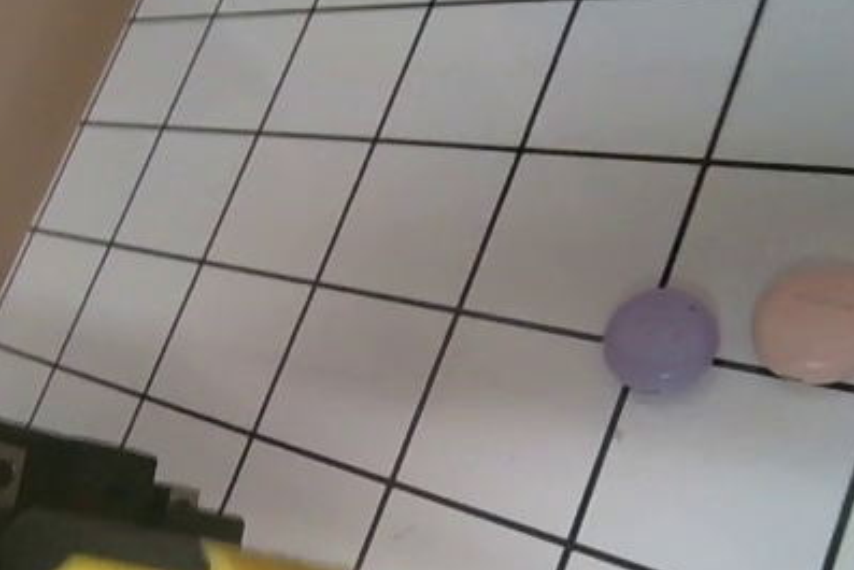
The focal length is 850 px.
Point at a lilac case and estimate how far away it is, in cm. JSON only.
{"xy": [661, 343], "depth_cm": 37.8}
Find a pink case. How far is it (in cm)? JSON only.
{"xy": [820, 319], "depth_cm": 34.8}
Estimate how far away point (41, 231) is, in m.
0.693
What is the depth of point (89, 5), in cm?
76.4
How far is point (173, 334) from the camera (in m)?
0.573
